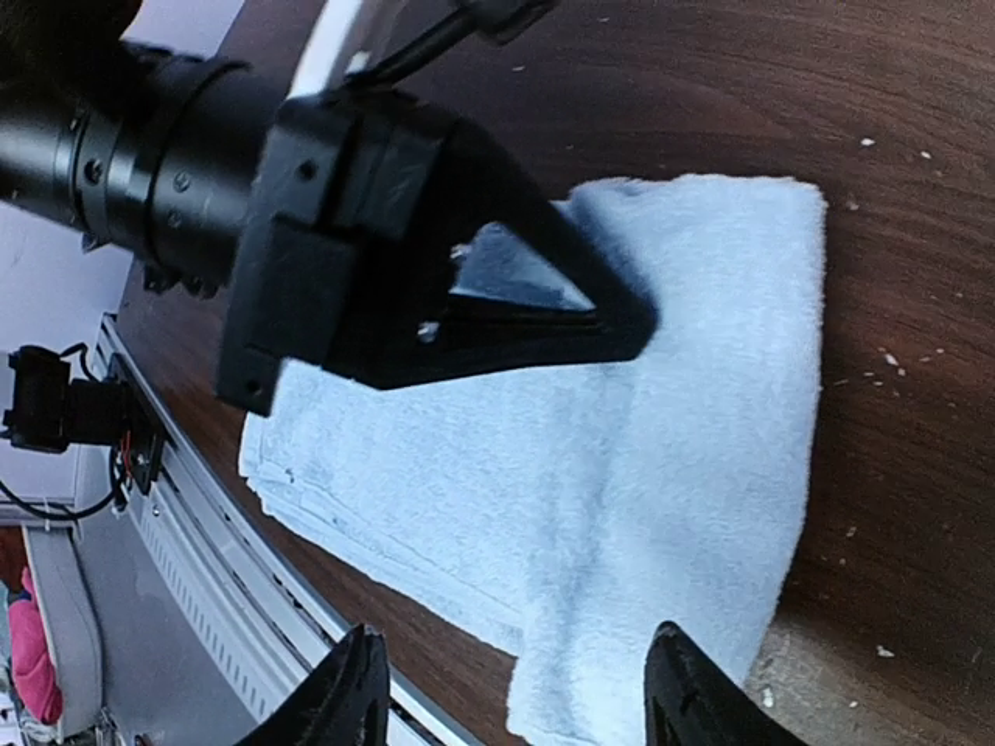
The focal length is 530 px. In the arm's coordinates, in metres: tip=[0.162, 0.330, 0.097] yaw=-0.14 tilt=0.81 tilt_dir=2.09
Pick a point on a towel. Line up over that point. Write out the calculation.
Towel: pixel (568, 508)
Going straight down, the gripper lands at: (631, 586)
Error right in the image ~ -0.021 m
Error up in the image ~ 0.023 m
Image right, in the arm's axes = (cos(yaw), sin(yaw)) = (cos(-0.14), sin(-0.14)) = (0.990, -0.140)
Image up, in the arm's axes = (-sin(yaw), cos(yaw)) = (0.140, 0.990)
Move = error right * image right + error up * image up = -0.021 * (0.990, -0.140) + 0.023 * (0.140, 0.990) = (-0.018, 0.026) m
Target = tip + move = (0.162, 0.330) + (-0.018, 0.026) = (0.144, 0.356) m
Distance to move = sqrt((-0.018)**2 + 0.026**2) = 0.032 m
Already lined up (within 0.02 m)? 0.032 >= 0.02, so no
